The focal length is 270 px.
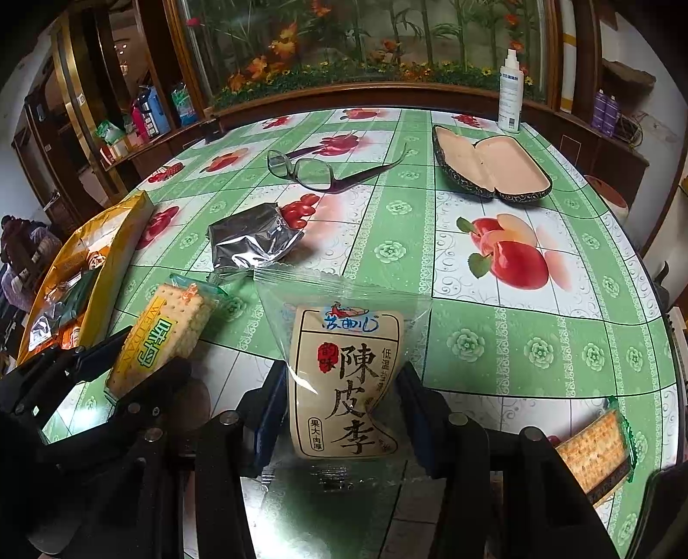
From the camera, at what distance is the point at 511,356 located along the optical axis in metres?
0.127

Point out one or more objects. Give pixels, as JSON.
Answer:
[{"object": "clear plum snack bag", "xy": [345, 379]}]

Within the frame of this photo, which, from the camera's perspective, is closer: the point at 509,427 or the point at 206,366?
the point at 509,427

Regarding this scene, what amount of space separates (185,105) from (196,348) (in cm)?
163.4

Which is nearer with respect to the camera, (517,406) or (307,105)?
(517,406)

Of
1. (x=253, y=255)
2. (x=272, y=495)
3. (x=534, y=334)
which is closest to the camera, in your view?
(x=272, y=495)

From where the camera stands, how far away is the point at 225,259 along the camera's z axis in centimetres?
17.4

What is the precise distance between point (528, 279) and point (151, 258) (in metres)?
0.358

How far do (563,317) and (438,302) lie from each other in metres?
0.095

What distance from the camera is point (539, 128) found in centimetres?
84.6

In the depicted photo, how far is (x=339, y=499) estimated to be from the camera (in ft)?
0.302

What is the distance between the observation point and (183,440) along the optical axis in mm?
61

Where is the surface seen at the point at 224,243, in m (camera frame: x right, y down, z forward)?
(-0.087, -0.027, 0.179)

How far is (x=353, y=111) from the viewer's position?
1.589ft

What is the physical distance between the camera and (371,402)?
8.8 cm

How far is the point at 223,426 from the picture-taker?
0.215ft

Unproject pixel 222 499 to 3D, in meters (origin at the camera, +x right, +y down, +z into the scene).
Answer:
(-0.027, 0.049, 0.040)

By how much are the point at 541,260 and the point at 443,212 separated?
0.312 ft
